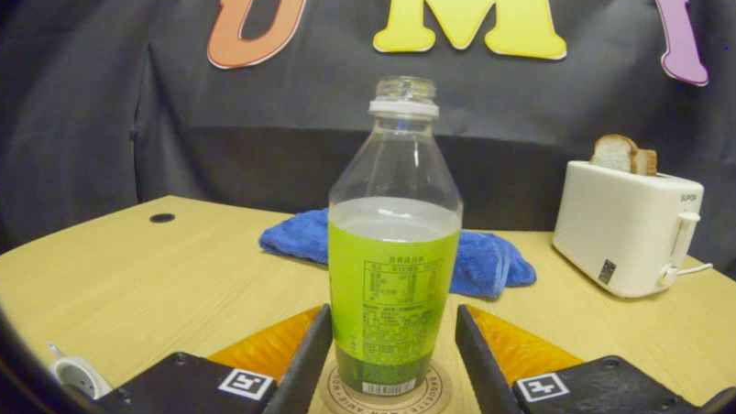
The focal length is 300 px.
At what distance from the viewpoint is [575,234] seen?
33.9 cm

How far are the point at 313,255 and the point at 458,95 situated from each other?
0.346 m

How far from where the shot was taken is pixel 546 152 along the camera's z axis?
1.306 feet

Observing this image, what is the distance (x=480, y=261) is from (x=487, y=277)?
2.3 cm

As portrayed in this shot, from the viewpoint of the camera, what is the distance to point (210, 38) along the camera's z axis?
56.3cm

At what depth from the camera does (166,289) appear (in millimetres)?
265

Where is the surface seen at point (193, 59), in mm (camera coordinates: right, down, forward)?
(-481, -423, 584)

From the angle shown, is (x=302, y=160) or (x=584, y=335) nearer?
(x=584, y=335)

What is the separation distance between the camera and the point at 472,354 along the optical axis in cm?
10.9

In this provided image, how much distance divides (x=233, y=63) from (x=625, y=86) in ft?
2.601

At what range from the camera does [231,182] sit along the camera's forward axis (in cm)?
61.3

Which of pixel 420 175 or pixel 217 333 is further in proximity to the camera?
pixel 217 333

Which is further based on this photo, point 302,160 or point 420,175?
point 302,160

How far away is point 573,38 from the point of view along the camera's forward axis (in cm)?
31.9

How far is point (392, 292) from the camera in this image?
11.5 centimetres

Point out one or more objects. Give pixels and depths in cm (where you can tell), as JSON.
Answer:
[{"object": "tabletop", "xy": [178, 277], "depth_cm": 29.7}, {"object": "cloth", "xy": [485, 258], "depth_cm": 31.0}, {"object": "toaster", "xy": [627, 226], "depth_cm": 22.7}, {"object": "water bottle", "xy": [394, 249]}]

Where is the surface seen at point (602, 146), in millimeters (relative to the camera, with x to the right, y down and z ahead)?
(326, -90, 307)

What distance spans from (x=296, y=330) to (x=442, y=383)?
0.398 ft
